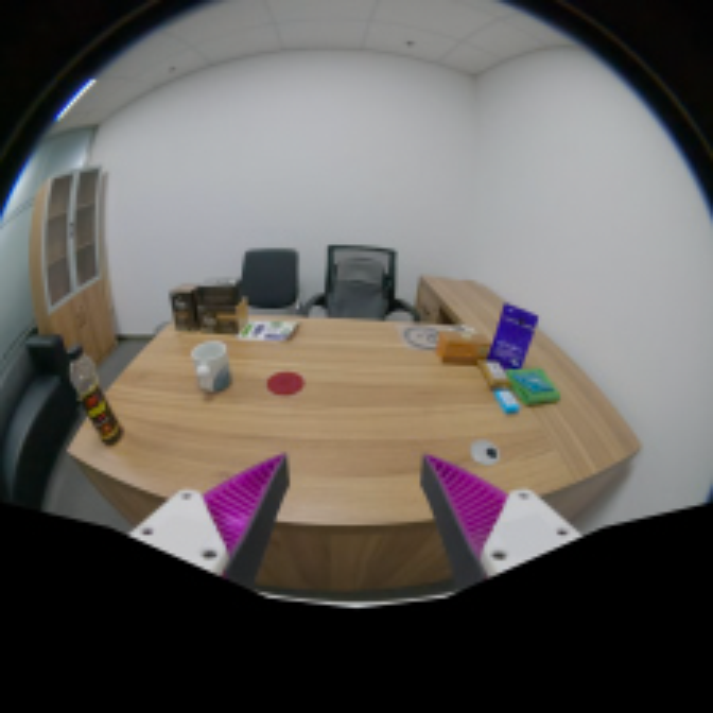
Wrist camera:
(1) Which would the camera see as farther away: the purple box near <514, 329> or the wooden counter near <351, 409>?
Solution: It would be the purple box.
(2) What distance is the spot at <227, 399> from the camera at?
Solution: It's about 58.0 centimetres away.
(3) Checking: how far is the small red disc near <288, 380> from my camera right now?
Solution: I'd estimate 66.8 centimetres.
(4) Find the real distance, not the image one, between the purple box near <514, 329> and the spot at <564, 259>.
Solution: 61.0 centimetres
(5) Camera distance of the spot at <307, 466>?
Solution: It's roughly 45.9 centimetres from the lens.
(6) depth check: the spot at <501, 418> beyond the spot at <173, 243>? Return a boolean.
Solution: False
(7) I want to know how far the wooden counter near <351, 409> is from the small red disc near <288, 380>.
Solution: Best guess: 18.1 centimetres.
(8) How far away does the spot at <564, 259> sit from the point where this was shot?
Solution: Its depth is about 93.9 centimetres.
